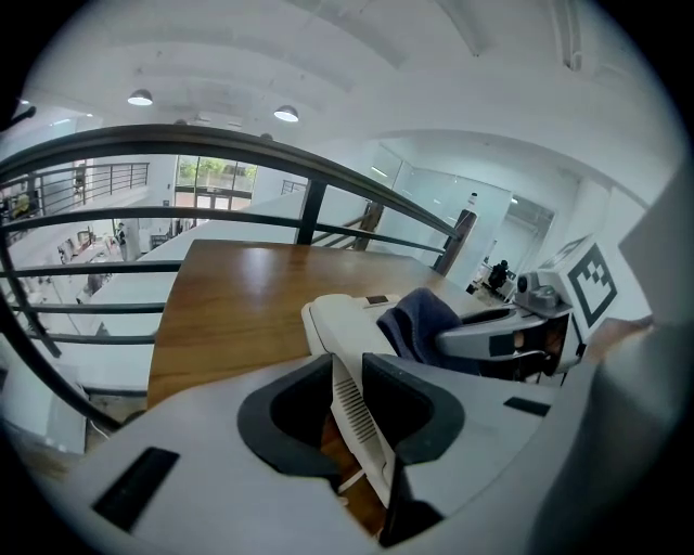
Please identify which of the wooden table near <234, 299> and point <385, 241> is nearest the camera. the wooden table near <234, 299>
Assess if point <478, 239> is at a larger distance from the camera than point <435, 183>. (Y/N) N
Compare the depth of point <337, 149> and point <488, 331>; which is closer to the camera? point <488, 331>
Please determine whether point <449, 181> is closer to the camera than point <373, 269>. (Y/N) N
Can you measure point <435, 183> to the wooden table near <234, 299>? 592 centimeters
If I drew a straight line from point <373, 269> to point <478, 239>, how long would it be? 483 centimeters
